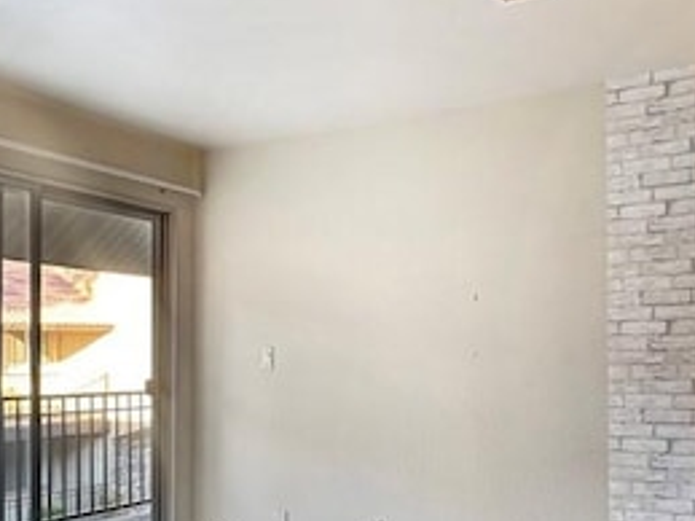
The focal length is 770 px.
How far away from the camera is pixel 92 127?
465 cm

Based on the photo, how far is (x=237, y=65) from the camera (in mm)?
3746

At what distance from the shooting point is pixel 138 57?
373 centimetres

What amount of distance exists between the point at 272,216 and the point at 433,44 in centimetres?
185

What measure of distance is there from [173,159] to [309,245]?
3.45 ft

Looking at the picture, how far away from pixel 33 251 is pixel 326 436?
183 cm

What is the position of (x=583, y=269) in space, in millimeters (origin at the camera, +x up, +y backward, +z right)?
(-48, -3670, 1183)

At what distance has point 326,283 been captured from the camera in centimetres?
459

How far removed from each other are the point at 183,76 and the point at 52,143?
94 cm

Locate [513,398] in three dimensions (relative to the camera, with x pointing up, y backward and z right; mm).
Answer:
(-720, -3837, 871)

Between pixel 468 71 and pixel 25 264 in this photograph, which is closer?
pixel 468 71

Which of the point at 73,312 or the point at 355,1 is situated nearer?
the point at 355,1

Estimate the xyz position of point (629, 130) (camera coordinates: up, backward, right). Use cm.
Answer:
(63, -357, 137)

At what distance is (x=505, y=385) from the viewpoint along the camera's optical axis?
3871mm

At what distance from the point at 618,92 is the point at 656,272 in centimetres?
90

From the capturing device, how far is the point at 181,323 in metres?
5.02

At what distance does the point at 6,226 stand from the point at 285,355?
158cm

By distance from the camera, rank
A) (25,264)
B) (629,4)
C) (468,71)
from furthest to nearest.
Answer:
(25,264)
(468,71)
(629,4)

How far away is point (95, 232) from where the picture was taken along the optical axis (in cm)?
476

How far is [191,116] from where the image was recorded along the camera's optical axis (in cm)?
456

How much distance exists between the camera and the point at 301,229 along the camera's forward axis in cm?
474

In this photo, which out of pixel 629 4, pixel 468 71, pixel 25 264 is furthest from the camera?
pixel 25 264

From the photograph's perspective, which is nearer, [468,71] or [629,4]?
[629,4]
